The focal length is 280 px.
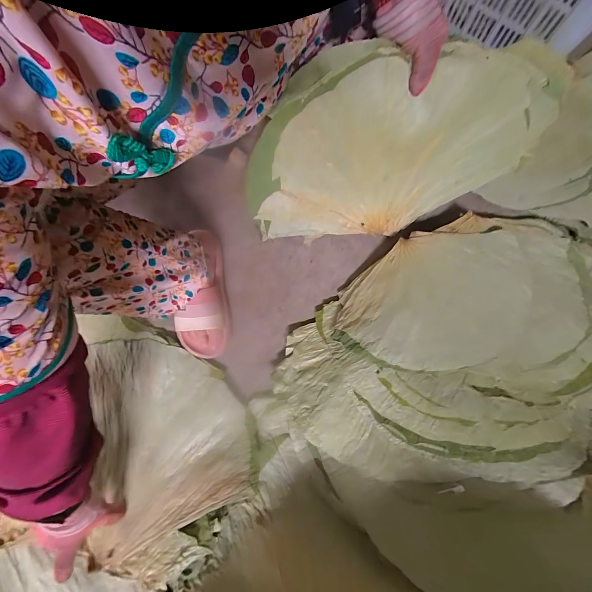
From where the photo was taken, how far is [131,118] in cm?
18.2

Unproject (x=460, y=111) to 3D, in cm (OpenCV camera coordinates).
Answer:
(23.8, -26.8, 40.7)

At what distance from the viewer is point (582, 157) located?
2.104ft

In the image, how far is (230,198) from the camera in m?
0.604

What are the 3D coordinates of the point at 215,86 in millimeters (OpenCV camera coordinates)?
(-58, -150, 202)

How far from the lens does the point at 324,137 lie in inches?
17.43

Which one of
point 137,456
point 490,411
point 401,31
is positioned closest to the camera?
point 401,31

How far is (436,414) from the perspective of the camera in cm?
44.1

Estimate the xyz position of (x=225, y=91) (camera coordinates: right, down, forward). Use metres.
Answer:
(-0.052, -0.152, 0.210)

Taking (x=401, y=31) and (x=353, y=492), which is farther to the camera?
(x=353, y=492)

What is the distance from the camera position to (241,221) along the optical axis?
1.984 ft

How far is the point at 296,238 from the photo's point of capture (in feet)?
1.979

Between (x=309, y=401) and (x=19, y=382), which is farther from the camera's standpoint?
(x=309, y=401)

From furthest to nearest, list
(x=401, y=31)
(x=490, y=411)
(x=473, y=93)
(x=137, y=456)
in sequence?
(x=137, y=456)
(x=490, y=411)
(x=473, y=93)
(x=401, y=31)

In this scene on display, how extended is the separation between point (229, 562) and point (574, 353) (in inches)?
26.28

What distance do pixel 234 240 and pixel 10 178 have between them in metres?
0.469

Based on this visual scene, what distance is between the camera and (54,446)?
26.4 cm

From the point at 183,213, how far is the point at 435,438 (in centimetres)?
62.2

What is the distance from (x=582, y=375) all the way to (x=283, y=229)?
2.016 feet

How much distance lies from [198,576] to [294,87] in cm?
71.0

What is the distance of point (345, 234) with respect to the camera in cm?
60.6

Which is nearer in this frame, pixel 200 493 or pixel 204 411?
pixel 200 493

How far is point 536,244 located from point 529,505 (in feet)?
1.590
